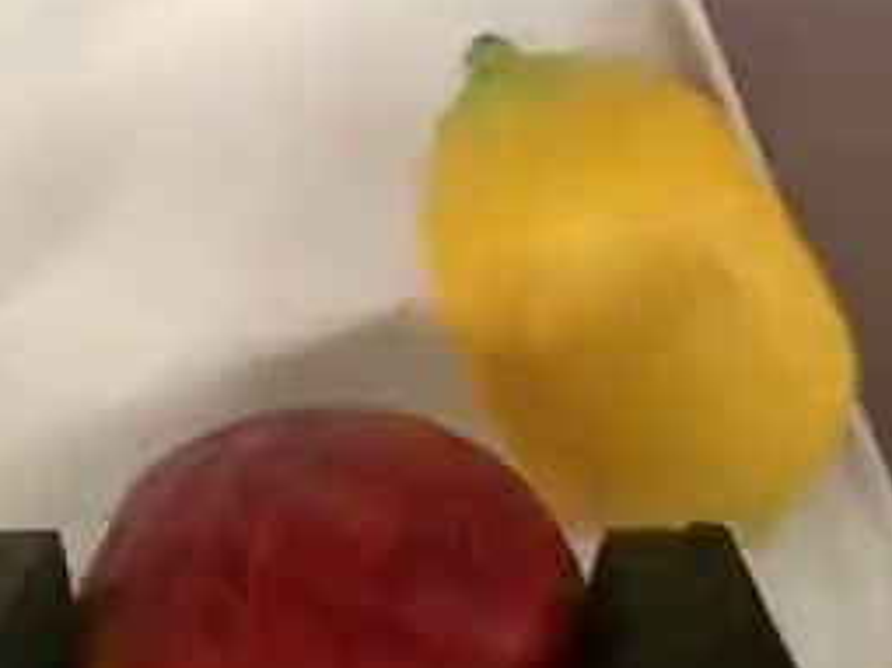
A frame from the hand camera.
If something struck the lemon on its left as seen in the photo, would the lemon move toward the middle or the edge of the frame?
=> the edge
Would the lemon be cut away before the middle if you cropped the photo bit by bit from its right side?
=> yes
